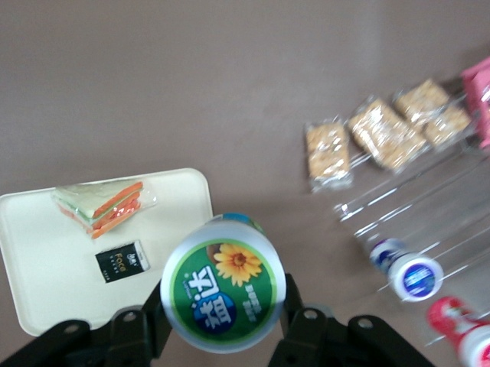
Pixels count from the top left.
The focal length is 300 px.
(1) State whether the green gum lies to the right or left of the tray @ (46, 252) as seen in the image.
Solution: right
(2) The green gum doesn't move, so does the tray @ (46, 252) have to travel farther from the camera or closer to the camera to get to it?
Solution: closer
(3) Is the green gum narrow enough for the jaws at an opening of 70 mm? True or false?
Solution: true
